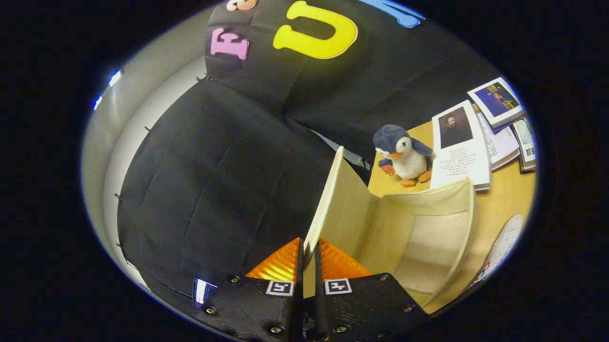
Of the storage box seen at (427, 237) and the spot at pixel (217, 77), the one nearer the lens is the storage box seen at (427, 237).
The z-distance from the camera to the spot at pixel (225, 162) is 78.4cm.
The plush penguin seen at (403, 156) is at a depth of 36.5cm.
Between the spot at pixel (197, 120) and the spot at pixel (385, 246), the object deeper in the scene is the spot at pixel (197, 120).
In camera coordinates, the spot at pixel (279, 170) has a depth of 90.1cm.
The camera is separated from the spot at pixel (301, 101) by 79.8cm.
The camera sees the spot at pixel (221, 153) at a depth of 77.9cm.
